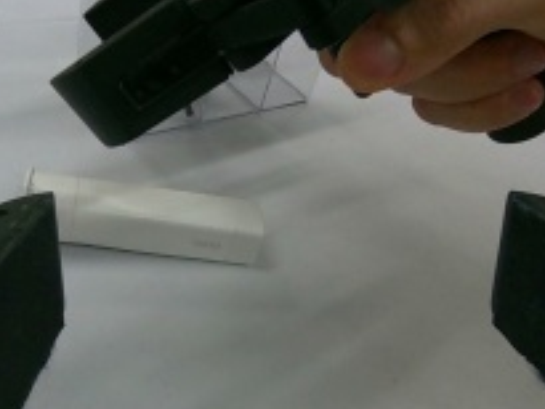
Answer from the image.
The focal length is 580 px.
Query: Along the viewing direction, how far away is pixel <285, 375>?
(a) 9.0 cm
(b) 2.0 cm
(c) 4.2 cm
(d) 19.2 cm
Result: (d)
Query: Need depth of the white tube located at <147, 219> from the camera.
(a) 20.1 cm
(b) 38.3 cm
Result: (a)
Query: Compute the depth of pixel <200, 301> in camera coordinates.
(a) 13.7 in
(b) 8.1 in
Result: (b)
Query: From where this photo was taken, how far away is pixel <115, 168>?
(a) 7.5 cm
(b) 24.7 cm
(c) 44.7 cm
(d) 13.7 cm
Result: (b)
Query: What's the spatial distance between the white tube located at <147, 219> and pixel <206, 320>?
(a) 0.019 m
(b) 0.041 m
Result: (b)
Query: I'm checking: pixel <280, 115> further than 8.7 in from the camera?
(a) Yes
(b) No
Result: (a)
